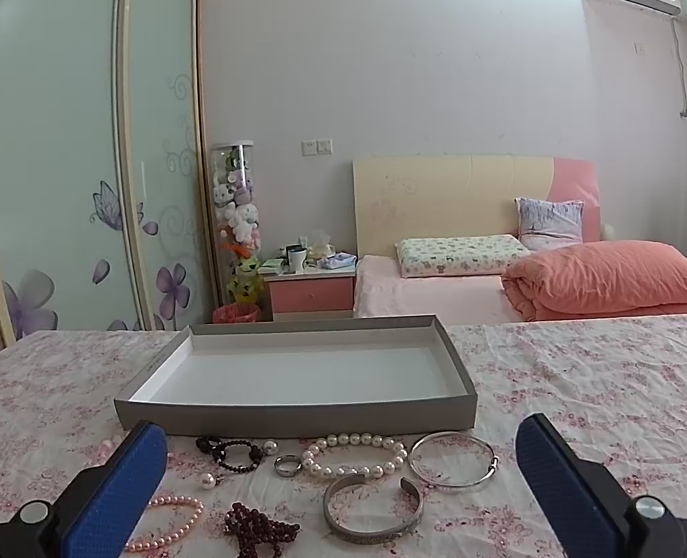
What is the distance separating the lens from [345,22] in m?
2.15

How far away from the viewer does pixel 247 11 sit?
7.076ft

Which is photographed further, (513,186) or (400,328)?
(513,186)

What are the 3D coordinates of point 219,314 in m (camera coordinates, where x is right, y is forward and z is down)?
(-0.666, 2.190, 0.185)

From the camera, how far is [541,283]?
3.929 ft

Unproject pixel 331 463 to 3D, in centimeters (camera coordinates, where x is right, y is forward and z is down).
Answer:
(-0.9, 30.5, 14.3)

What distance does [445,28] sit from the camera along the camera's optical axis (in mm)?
2123

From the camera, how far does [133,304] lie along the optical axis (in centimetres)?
163.0

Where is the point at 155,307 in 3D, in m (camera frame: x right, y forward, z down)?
(-0.855, 1.786, 0.122)

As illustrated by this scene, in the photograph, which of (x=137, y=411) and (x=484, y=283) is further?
(x=484, y=283)

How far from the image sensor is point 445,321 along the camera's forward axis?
1.42 meters

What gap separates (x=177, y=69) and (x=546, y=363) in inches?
90.62

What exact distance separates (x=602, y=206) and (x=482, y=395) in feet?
8.21

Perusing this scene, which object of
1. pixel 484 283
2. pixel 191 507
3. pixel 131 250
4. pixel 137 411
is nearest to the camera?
pixel 191 507

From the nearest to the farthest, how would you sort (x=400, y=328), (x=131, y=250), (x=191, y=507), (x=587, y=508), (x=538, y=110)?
(x=587, y=508)
(x=191, y=507)
(x=400, y=328)
(x=131, y=250)
(x=538, y=110)

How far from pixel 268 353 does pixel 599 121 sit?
262.1 centimetres

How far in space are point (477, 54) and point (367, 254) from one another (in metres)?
1.38

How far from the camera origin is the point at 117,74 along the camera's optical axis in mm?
1434

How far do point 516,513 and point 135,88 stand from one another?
6.511 feet

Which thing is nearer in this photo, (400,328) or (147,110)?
(400,328)

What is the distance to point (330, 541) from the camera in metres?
0.23

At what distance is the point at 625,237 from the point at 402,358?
8.522ft

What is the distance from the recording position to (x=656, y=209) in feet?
7.42
